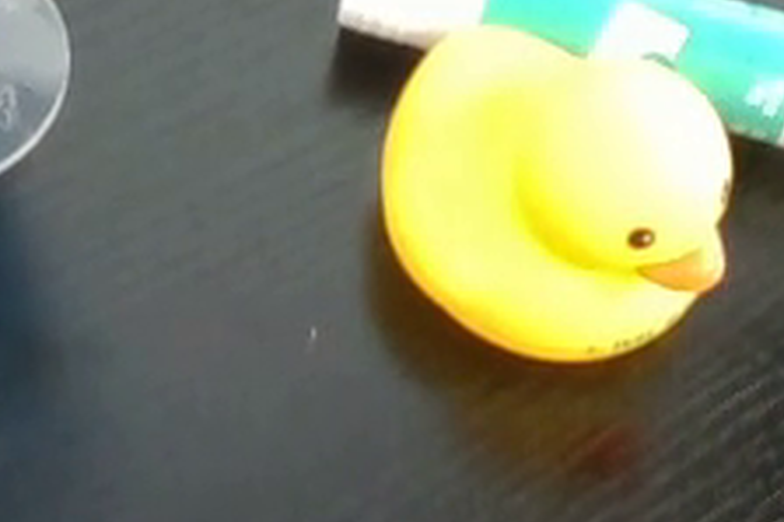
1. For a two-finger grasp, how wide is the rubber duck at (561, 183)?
5.1 centimetres
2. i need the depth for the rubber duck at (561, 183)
29.2 centimetres
